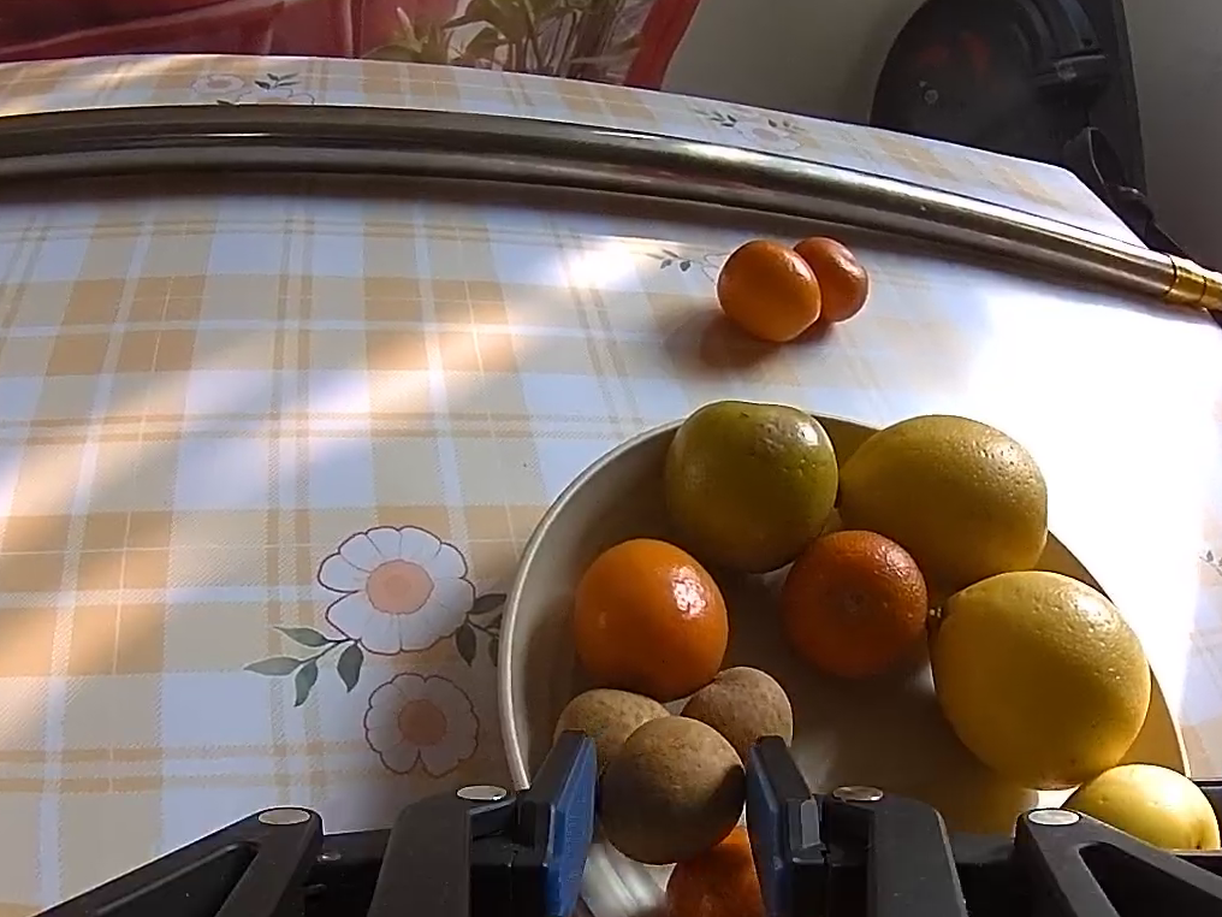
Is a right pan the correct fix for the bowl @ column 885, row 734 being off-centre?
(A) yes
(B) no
A
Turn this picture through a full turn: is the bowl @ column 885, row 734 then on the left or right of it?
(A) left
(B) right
B
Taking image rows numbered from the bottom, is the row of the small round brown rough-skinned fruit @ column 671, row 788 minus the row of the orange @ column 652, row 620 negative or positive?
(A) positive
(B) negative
B
